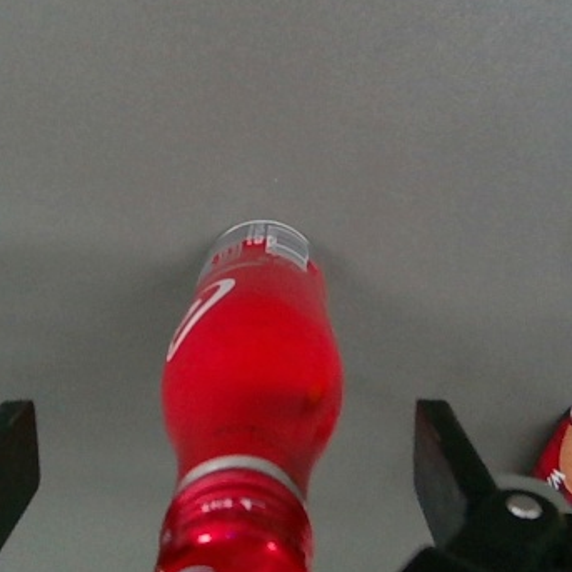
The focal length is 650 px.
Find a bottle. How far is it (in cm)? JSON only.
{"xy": [249, 411], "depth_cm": 15.2}
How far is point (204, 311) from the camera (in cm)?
18.9
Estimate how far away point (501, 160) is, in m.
0.28
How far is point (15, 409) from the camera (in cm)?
13.3
